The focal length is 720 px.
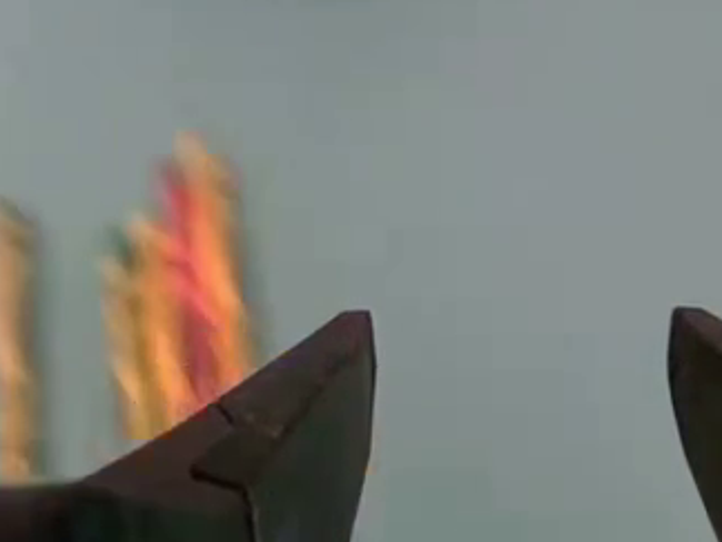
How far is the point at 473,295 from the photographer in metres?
0.209

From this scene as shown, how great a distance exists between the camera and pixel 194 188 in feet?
0.725

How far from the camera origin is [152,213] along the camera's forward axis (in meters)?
0.226

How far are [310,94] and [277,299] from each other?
0.217ft

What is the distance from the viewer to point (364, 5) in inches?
9.26

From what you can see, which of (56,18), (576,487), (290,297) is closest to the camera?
(576,487)

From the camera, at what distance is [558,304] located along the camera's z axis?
20.5cm

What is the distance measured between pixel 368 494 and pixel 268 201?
3.52 inches

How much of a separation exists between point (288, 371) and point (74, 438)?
15.0 cm

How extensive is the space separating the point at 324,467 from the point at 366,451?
0.065 feet

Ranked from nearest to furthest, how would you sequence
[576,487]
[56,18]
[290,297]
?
[576,487] → [290,297] → [56,18]

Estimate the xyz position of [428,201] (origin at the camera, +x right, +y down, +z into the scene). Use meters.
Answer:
(0.021, -0.021, 0.217)

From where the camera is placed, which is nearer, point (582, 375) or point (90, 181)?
point (582, 375)

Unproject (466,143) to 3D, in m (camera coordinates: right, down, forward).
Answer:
(0.033, -0.039, 0.220)

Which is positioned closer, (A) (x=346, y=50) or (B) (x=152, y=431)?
(B) (x=152, y=431)

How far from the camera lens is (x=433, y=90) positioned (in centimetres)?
22.5

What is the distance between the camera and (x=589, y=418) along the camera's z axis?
0.197 meters

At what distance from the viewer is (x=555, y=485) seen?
19.4 centimetres

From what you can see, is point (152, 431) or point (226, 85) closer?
point (152, 431)

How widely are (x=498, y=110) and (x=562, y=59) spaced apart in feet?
0.092

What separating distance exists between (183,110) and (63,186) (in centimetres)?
4.3

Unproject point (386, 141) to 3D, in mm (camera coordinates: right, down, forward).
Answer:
(9, -40, 223)

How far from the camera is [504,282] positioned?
0.209 m
